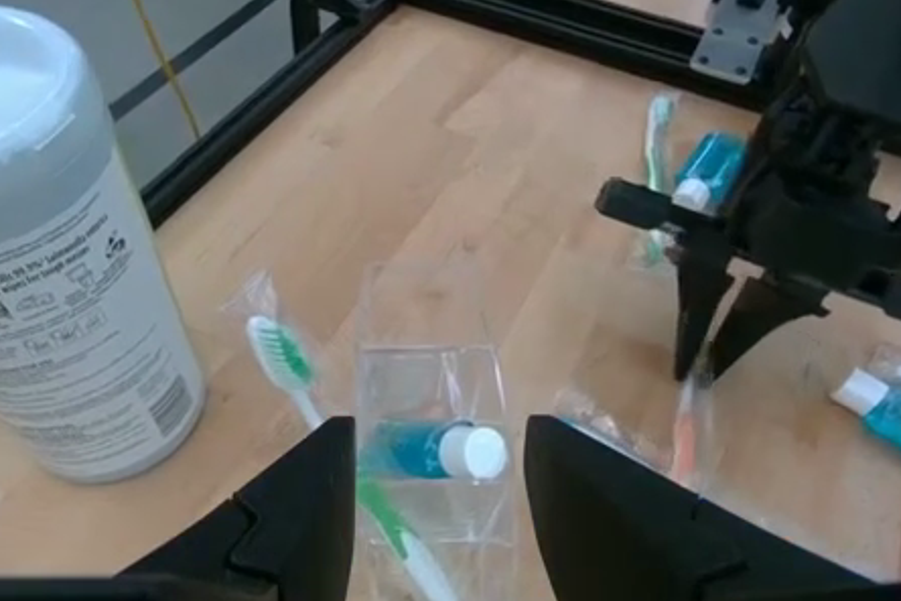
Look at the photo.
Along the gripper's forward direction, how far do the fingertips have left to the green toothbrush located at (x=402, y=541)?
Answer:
In the pointing direction, the distance still to close between the jaws and the green toothbrush located at (x=402, y=541) is 181 millimeters.
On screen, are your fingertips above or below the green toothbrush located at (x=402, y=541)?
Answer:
In the photo, the fingertips are above the green toothbrush located at (x=402, y=541).
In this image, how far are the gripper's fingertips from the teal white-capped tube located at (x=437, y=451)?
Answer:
The distance from the fingertips to the teal white-capped tube located at (x=437, y=451) is 204 millimeters.
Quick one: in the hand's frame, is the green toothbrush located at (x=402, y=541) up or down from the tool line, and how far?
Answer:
For the arm to point straight at the green toothbrush located at (x=402, y=541), its up/down shift in the gripper's frame is 164 millimeters down.
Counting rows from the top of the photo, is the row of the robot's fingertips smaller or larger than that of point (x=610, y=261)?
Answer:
The row number is larger for the robot's fingertips.
